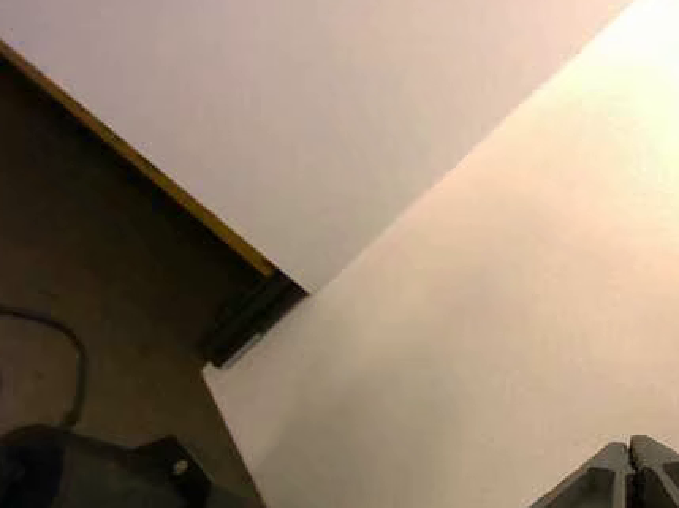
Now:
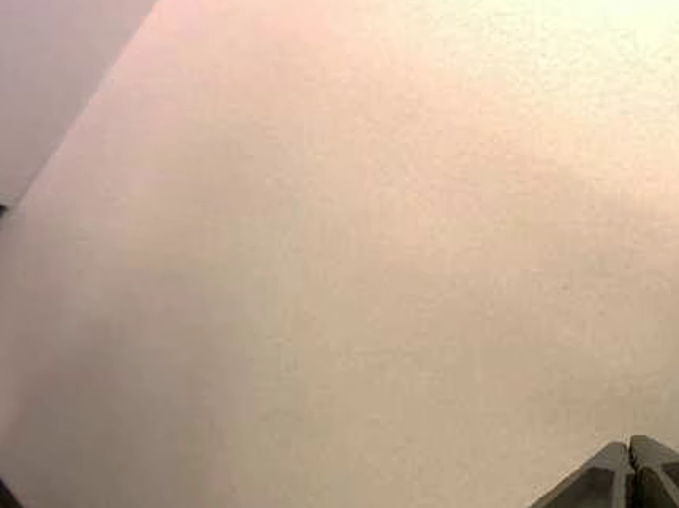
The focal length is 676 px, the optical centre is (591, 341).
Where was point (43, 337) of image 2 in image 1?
[313, 388]
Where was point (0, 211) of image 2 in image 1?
[304, 296]
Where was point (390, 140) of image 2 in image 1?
[605, 281]
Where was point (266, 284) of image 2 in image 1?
[493, 370]
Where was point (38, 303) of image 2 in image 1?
[315, 363]
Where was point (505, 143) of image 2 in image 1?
out of view
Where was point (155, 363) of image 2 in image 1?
[395, 417]
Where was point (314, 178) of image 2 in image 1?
[543, 300]
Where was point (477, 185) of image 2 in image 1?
[669, 320]
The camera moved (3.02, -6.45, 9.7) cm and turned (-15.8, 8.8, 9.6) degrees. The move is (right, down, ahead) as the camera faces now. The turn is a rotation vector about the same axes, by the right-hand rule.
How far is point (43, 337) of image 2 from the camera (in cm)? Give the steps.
Same point in image 1: (313, 388)
Lens distortion: too large to triangulate
Depth by eye ≈ 43.8 cm
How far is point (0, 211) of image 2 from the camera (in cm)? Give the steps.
Same point in image 1: (304, 296)
Lens distortion: too large to triangulate
Depth by eye ≈ 48.0 cm
